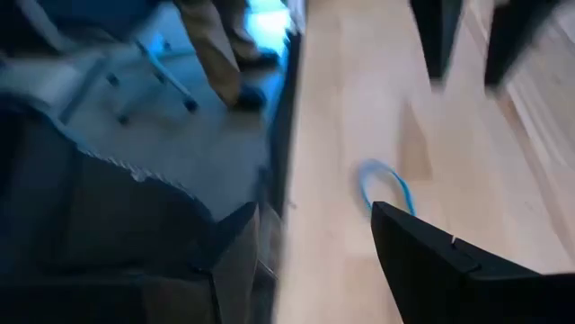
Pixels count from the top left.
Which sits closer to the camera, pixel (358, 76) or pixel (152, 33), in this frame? pixel (358, 76)
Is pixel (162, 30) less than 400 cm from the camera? yes
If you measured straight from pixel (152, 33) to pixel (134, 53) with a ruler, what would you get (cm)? It comes to 22.8 cm.
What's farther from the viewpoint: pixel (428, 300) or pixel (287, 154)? Pixel (287, 154) sits farther back.
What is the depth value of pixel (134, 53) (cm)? It's about 193.6 cm away.
